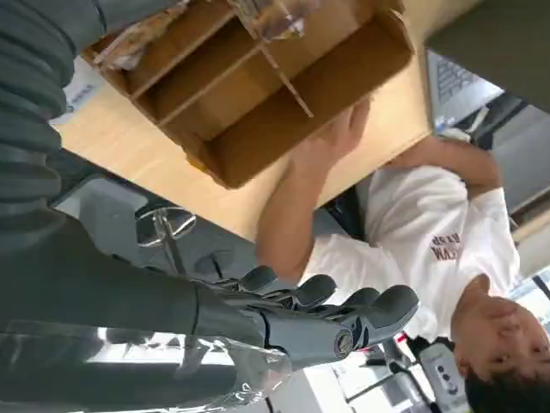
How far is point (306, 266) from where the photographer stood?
69.3cm

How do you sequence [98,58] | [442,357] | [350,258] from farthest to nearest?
1. [442,357]
2. [350,258]
3. [98,58]

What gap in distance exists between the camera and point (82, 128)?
0.395m

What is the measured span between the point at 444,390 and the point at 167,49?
1.892m

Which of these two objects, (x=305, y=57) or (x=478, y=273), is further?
(x=478, y=273)

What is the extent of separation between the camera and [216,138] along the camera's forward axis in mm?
364

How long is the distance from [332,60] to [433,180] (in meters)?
0.635

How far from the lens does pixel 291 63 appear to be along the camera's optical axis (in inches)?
13.17

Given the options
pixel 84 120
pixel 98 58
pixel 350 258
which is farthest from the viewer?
pixel 350 258

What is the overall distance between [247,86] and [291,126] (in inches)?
2.20

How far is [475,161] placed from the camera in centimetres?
88.7

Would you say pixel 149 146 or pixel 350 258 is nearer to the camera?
pixel 149 146

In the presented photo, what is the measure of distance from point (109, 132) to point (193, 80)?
0.167 m

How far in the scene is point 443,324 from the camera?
77.3 cm

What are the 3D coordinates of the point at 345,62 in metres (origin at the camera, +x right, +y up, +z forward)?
(0.063, 0.127, 0.323)

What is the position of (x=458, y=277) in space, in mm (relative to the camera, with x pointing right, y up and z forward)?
(405, -156, 784)

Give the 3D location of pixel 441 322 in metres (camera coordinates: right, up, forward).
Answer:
(0.359, -0.250, 0.770)

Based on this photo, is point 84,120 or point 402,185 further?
point 402,185

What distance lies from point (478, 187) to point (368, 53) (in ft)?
2.524

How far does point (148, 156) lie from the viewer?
46.0 centimetres

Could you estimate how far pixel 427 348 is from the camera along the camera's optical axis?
1751mm

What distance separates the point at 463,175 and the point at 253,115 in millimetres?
753

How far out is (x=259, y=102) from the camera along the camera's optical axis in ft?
1.158
